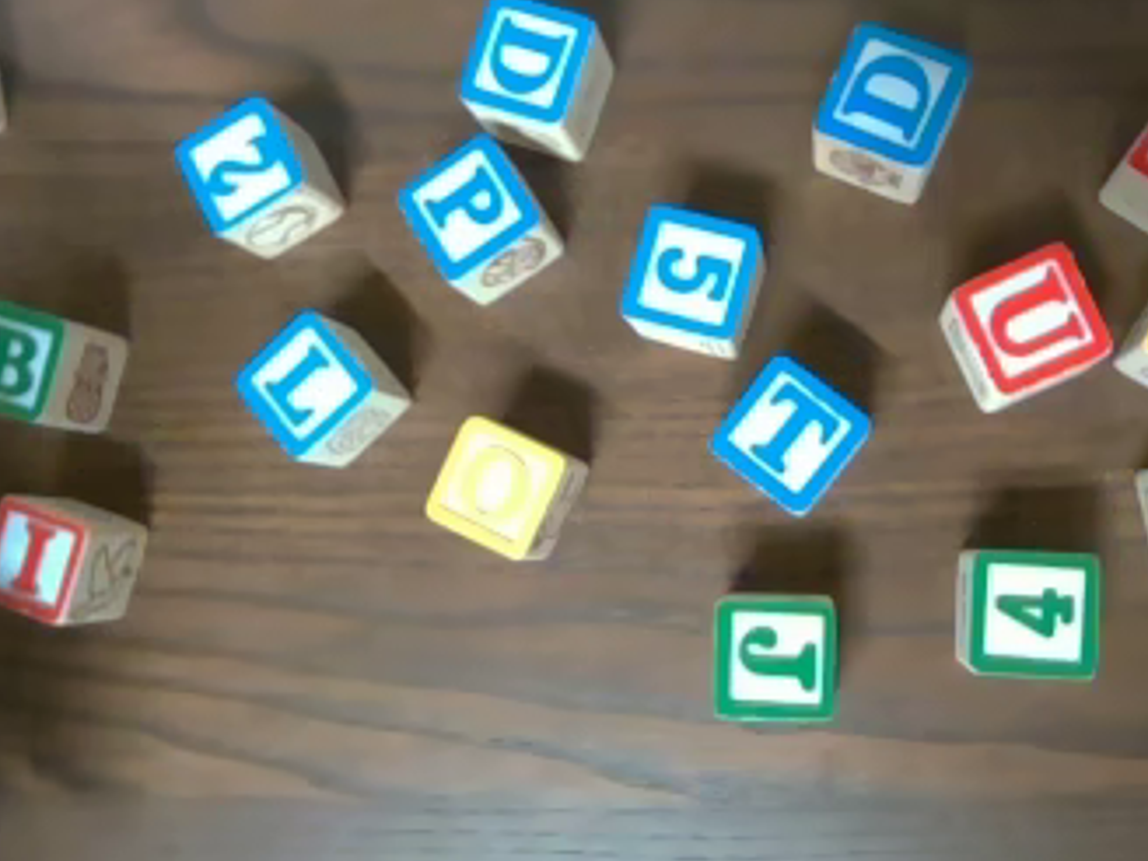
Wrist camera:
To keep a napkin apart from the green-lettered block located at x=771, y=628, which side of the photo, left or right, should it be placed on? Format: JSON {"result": "left"}
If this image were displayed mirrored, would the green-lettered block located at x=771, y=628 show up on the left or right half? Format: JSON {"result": "left"}
